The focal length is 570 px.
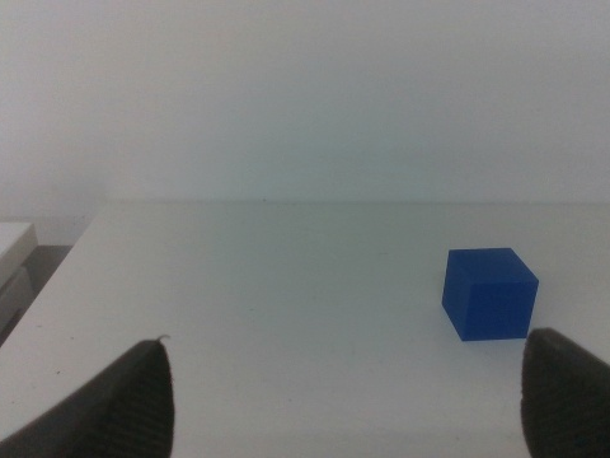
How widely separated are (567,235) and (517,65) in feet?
0.595

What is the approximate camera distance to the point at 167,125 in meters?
0.607

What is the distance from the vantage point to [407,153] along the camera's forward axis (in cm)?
62.2

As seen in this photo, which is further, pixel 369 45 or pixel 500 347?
pixel 369 45

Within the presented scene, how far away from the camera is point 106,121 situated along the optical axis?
0.604 m

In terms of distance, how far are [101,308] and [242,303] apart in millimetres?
110

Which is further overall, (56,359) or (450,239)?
(450,239)

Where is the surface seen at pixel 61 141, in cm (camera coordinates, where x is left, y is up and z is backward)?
(25.3, 9.1, -61.4)

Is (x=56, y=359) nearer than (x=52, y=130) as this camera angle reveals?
Yes

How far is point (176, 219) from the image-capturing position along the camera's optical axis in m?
0.605

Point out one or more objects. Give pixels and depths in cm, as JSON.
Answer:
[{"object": "blue cube", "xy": [489, 293], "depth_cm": 40.8}]

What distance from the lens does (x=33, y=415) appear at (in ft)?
1.189

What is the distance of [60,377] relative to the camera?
0.393 m

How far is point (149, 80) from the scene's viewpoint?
585 millimetres

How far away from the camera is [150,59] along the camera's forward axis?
57.6 cm

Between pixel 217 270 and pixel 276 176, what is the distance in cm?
15.8

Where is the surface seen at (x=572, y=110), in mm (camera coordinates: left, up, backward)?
(-283, 126, -603)

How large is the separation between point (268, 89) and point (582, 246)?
13.84 inches
